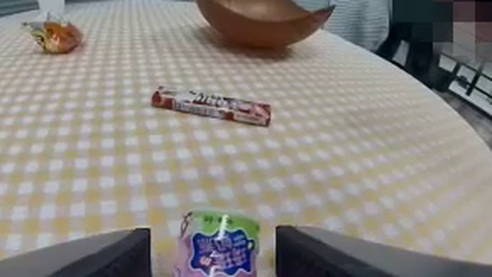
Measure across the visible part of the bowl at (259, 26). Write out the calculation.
Actual size ~ 19.1 cm
Edge pixels: (203, 16), (330, 16)
Size in pixels = 330 - 203 = 127 px
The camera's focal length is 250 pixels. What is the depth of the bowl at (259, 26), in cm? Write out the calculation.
Distance = focal length * actual size / size in pixels = 250 * 19.1 / 127 = 37.6 cm
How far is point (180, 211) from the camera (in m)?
0.152
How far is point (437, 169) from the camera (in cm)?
20.8
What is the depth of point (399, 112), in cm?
30.1
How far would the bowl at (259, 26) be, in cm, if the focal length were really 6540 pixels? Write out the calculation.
Distance = focal length * actual size / size in pixels = 6540 * 19.1 / 127 = 983.6 cm
